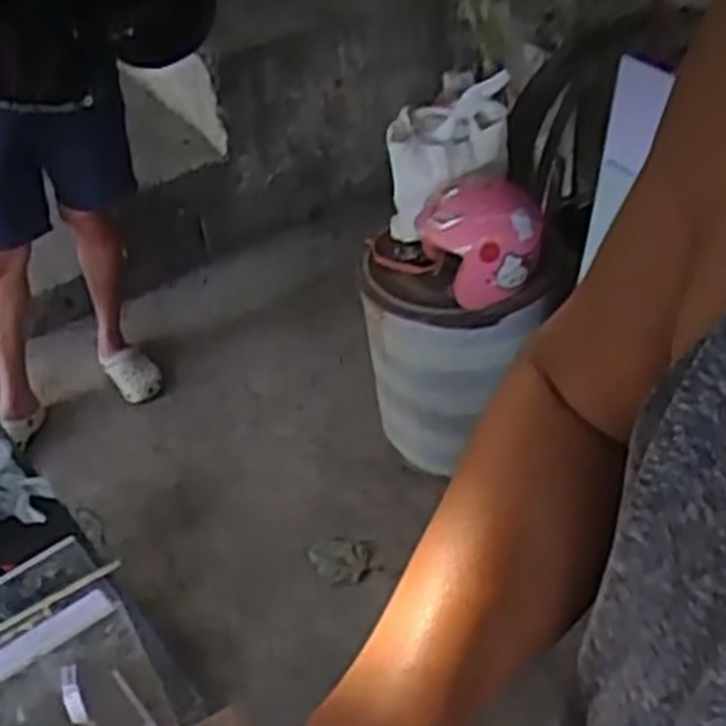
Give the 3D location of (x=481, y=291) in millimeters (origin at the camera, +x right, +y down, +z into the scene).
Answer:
(214, -129, 1752)

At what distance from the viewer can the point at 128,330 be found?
2.495m

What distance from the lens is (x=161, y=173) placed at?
2.507 meters

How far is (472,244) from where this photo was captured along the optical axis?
1.726 meters

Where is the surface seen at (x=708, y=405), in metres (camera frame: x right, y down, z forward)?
(0.102, 0.013, 0.286)

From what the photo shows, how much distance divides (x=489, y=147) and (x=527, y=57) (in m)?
0.675

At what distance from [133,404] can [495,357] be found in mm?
956

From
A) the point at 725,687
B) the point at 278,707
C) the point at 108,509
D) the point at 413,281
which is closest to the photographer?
the point at 725,687

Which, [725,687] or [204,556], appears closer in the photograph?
[725,687]

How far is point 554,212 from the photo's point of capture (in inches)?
93.58

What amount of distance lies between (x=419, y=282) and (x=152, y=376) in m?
0.827

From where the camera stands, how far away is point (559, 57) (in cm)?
229.2

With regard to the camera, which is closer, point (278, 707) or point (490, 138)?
point (278, 707)

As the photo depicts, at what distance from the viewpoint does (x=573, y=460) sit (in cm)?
43.4

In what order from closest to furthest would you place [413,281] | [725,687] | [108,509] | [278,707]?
[725,687] → [278,707] → [413,281] → [108,509]

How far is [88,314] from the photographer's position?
2.589 meters

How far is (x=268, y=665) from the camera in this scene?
5.702 ft

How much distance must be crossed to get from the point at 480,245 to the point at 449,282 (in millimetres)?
114

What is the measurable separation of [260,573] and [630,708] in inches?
64.65

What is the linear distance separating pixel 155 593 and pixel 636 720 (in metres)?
1.724

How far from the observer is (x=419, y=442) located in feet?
6.618

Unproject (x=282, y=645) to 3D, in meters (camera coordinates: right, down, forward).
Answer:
(-0.147, 0.514, 1.742)

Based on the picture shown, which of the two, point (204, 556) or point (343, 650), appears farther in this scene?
point (204, 556)
